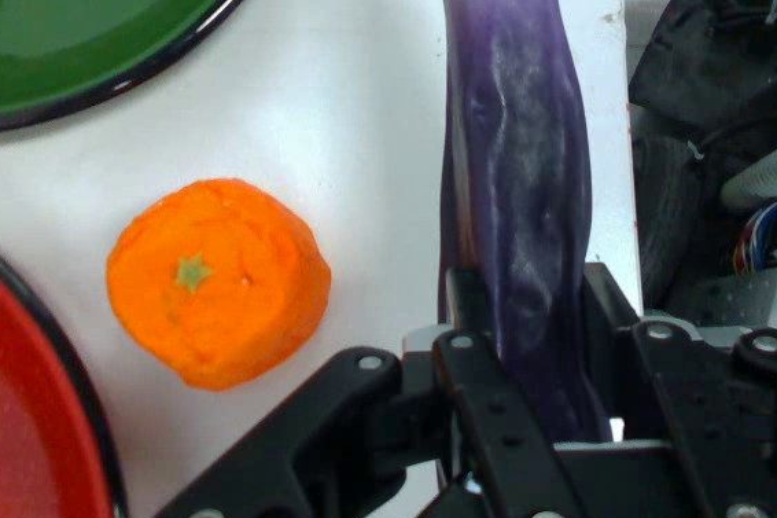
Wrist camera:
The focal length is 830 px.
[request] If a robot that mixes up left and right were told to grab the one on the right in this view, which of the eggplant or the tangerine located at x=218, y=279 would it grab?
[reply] the tangerine
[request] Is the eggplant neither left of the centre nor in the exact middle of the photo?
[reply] yes
